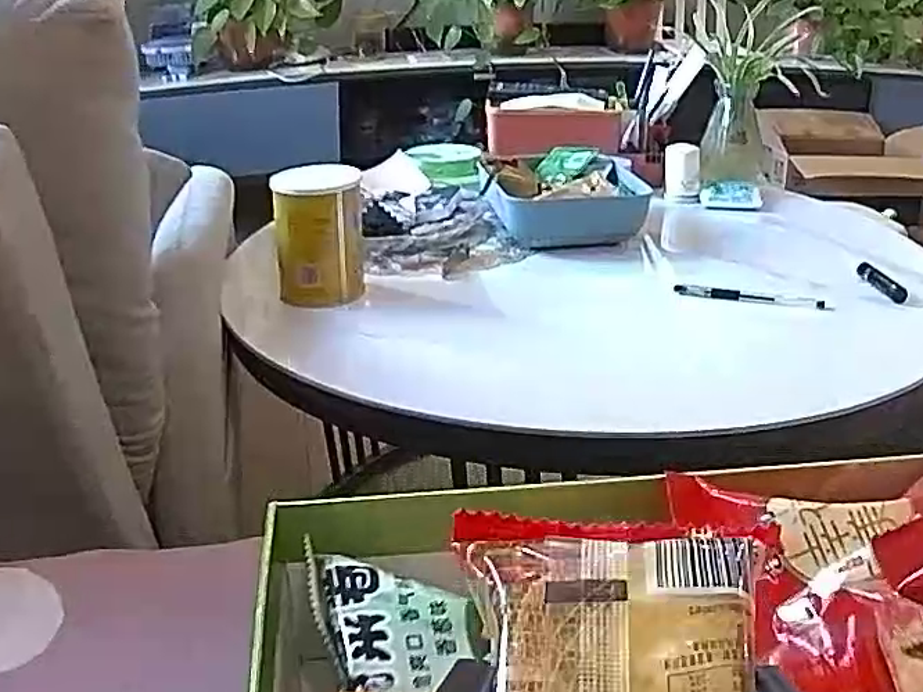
Give me a length estimate for the yellow canister. Give it in m.
0.128 metres

How much distance lies between the yellow canister at (313, 203) and the black pen at (690, 290), point to point? Give it in m.
0.356 metres

